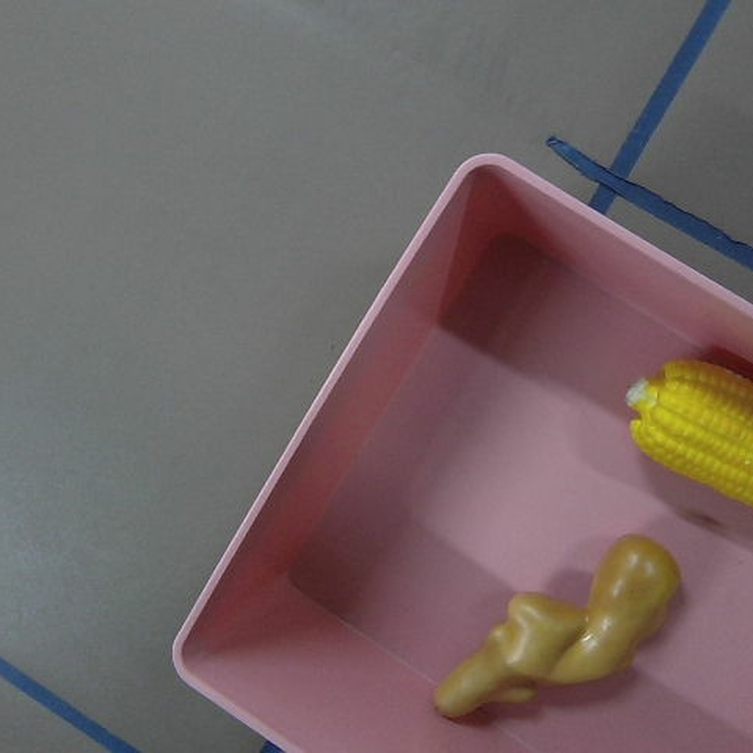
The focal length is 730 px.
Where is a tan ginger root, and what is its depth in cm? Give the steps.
Location: (554, 642)
Edge pixels: (437, 704), (678, 572)
Size in pixels = √((678 − 437)² + (704 − 572)²) = 275 px
Physical size ≈ 13.1 cm
Distance from the camera = focal length × physical size / size in pixels = 730 × 13.1 / 275 = 34.8 cm
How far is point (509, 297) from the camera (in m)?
0.36
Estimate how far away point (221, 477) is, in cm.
39.1
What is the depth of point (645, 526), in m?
0.36
